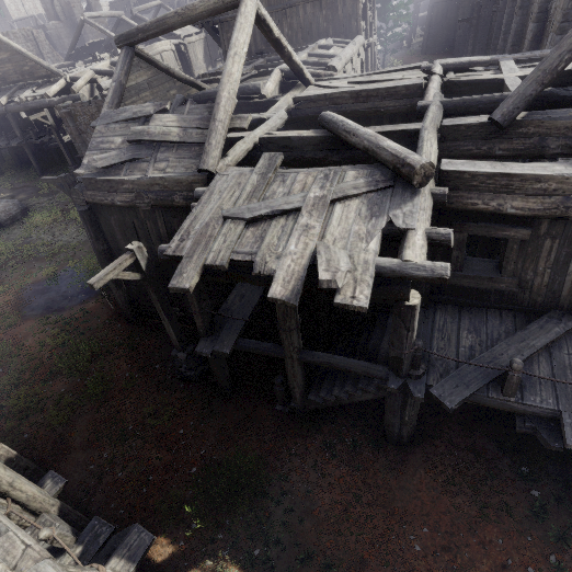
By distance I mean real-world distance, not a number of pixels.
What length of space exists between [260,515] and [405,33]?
60.2m

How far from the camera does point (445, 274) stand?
5.28m

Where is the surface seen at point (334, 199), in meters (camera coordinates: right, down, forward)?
(0.89, -1.59, 6.67)

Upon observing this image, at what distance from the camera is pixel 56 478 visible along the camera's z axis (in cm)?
691

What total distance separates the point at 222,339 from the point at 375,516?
5068 millimetres

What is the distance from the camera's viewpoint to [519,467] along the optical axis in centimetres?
779

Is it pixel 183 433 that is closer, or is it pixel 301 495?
pixel 301 495

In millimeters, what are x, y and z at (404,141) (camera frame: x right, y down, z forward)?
(2874, -3492, 8893)

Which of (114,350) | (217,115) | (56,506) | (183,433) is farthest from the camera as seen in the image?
(114,350)

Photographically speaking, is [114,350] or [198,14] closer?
[198,14]

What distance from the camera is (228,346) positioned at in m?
8.15

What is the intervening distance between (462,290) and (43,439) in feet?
39.3

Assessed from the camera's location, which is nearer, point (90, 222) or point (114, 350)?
point (90, 222)

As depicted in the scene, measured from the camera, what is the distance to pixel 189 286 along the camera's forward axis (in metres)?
6.11

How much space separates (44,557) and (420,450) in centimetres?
749

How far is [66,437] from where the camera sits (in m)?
9.68

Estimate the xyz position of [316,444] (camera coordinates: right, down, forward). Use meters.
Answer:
(0.74, 4.00, 8.72)

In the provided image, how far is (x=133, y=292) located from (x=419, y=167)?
10.3m

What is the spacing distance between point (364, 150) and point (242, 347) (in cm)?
516

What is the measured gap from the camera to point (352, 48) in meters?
18.0

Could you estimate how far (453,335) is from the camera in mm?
7601

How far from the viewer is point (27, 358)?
11.9m

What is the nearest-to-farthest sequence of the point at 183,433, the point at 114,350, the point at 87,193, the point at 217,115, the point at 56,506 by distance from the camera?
the point at 56,506
the point at 217,115
the point at 183,433
the point at 87,193
the point at 114,350
